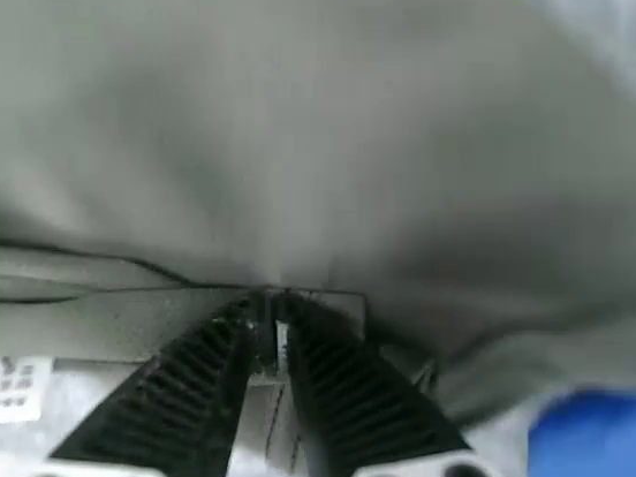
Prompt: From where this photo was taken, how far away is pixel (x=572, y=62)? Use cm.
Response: 9.5 cm

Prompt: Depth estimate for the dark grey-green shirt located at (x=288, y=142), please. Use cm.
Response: 11.4 cm

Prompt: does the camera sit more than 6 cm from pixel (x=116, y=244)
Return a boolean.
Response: True

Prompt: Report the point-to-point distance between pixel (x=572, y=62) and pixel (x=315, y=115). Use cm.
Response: 4.8 cm

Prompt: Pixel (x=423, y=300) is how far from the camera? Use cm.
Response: 13.4 cm

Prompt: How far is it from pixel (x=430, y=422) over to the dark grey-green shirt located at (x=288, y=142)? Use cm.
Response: 6.3 cm

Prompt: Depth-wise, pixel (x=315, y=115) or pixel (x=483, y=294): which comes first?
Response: Pixel (x=315, y=115)

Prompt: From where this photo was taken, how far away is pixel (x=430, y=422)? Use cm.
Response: 9.1 cm

